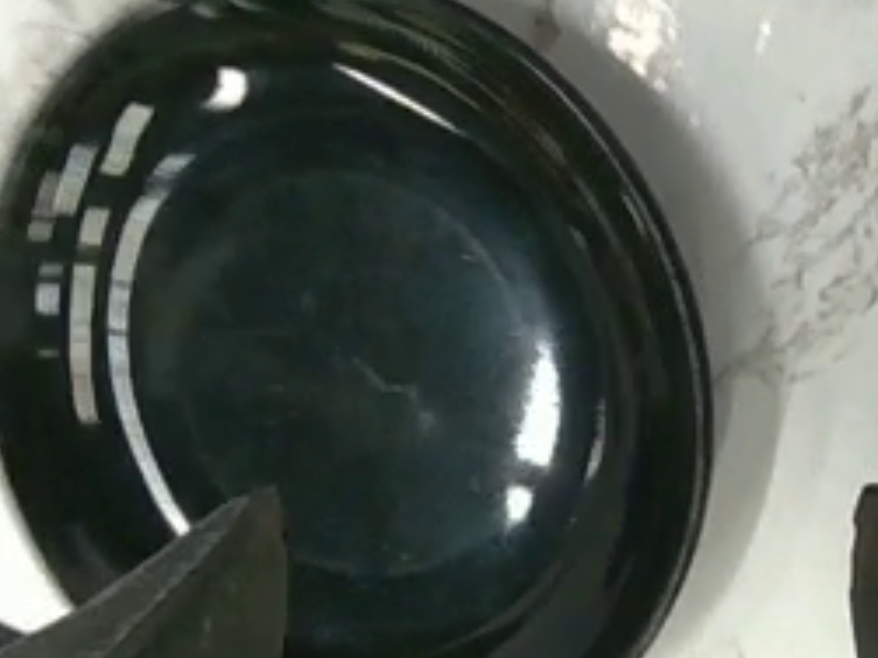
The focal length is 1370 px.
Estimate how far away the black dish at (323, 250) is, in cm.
24.9
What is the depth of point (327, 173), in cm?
24.7
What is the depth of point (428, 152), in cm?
23.4
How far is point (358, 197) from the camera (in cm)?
24.6
